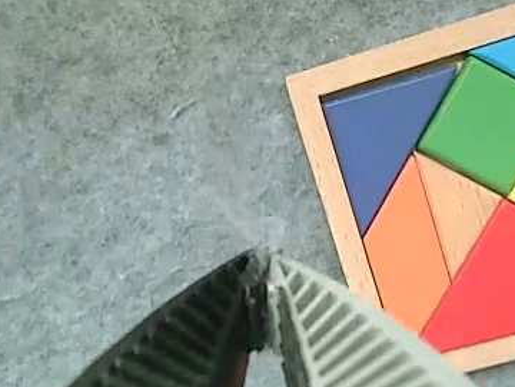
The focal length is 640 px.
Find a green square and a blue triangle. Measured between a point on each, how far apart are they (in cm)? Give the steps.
Green square: at (485, 131), depth ~ 21.8 cm
Blue triangle: at (378, 121), depth ~ 22.3 cm
Offset across the image ~ 3.6 cm
Depth offset = 22.3 - 21.8 = 0.5 cm
Straight-line distance = sqrt(offset across the image**2 + depth offset**2) = sqrt(3.6**2 + 0.5**2) = 3.6 cm
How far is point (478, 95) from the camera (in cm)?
21.6
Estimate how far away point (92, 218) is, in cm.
24.1
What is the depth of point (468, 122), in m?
0.218
